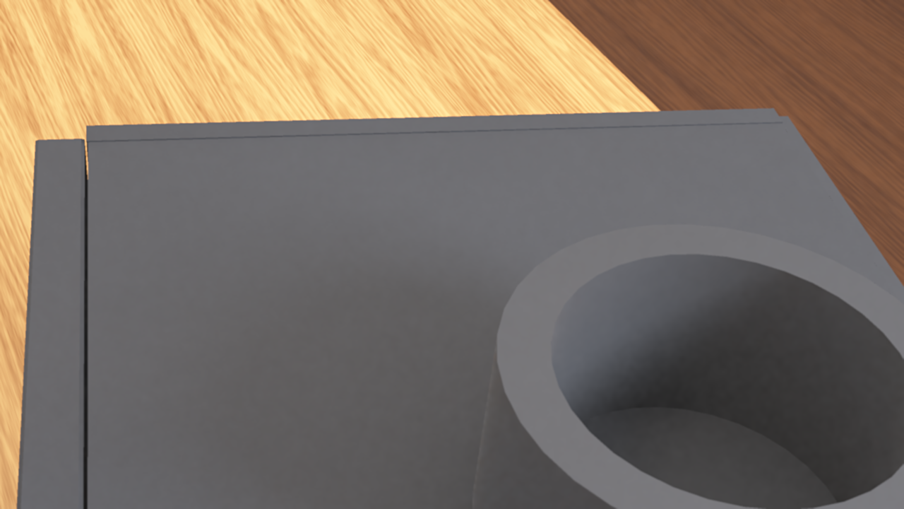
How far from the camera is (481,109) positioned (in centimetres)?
75.1

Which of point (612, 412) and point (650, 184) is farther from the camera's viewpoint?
point (650, 184)

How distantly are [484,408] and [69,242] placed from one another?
122 mm

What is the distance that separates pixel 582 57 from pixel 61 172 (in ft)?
1.469

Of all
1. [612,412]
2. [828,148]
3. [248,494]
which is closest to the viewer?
[248,494]

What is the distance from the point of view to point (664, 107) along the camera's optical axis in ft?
7.752

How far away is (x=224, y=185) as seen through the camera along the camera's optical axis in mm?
408

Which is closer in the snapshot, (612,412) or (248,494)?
(248,494)

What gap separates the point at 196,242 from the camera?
0.386m

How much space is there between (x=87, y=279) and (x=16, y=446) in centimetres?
17.0

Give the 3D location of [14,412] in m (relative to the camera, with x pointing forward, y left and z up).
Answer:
(0.548, 0.167, -0.060)

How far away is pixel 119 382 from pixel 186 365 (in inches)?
0.64

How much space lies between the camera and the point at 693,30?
8.477 ft

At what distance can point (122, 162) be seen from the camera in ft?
1.351

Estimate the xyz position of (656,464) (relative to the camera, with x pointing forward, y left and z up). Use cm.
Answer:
(33.7, -4.8, -4.9)

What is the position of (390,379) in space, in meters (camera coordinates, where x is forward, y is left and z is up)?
(0.351, 0.015, -0.031)

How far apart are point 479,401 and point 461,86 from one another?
0.437 m

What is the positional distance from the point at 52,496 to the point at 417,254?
12.3 centimetres

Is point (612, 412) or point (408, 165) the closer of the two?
point (612, 412)

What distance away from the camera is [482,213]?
1.342 feet

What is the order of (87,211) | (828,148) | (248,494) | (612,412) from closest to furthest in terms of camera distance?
(248,494)
(612,412)
(87,211)
(828,148)

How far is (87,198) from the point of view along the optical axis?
1.373 feet

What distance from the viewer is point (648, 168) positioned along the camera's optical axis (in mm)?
436
